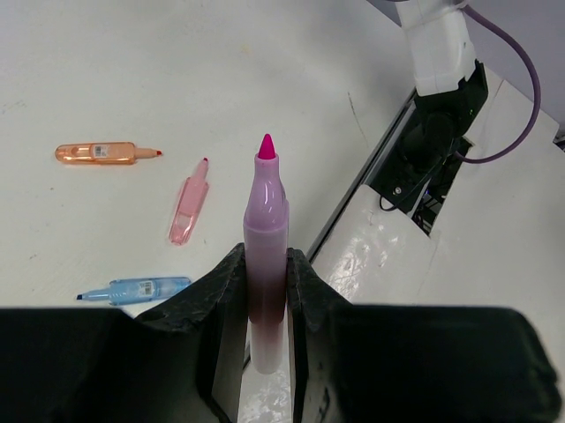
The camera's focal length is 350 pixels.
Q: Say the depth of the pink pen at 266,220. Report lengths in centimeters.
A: 10.6 cm
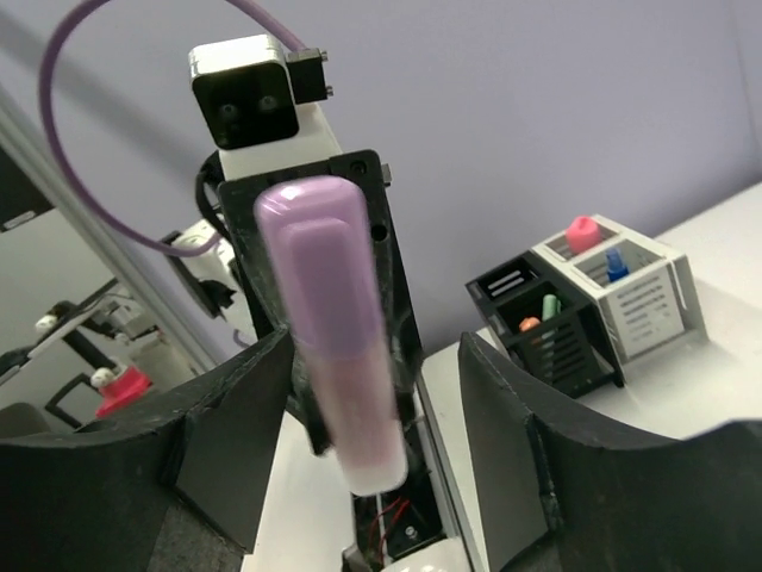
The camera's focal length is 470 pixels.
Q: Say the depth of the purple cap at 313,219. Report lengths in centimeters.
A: 10.5 cm
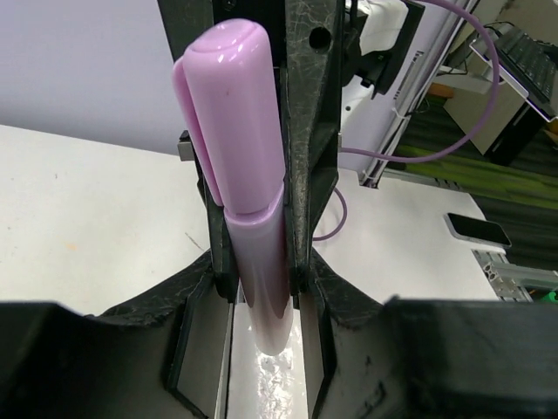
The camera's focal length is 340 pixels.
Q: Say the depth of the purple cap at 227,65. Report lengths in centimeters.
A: 7.2 cm
